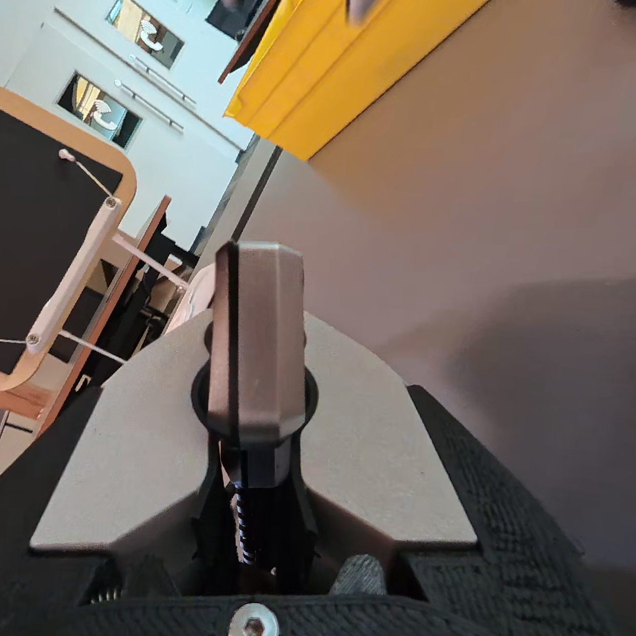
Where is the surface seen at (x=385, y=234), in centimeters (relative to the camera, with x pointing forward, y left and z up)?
(27.3, -3.9, 5.0)

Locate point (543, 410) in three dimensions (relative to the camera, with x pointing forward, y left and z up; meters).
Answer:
(0.142, -0.070, -0.031)

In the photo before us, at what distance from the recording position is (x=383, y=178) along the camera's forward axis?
31.4cm

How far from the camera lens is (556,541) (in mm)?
66

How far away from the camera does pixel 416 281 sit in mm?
226

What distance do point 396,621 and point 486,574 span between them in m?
0.018

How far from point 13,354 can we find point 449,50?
51.4 cm

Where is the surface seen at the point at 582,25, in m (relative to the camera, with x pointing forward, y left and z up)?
(0.231, -0.122, 0.137)

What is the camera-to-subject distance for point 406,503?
2.72 inches

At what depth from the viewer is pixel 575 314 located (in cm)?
15.2

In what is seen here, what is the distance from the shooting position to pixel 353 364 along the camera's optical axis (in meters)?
0.102

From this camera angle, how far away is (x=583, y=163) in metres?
0.184

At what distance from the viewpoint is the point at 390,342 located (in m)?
0.216

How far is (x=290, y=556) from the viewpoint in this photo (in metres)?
0.097
